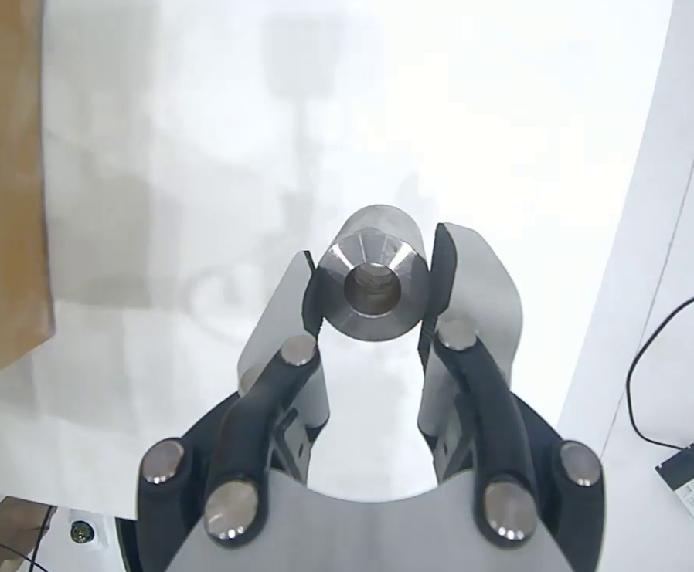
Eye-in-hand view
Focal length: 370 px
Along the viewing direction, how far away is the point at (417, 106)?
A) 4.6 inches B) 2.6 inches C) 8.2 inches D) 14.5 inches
C) 8.2 inches

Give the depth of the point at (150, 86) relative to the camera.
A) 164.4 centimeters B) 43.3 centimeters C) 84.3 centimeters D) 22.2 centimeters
D) 22.2 centimeters

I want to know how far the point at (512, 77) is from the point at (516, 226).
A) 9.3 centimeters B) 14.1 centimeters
A) 9.3 centimeters

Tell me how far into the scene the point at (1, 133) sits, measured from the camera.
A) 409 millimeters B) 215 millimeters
B) 215 millimeters

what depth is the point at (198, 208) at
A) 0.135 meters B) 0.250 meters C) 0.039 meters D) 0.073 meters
B) 0.250 meters

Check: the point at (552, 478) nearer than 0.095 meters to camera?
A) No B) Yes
B) Yes

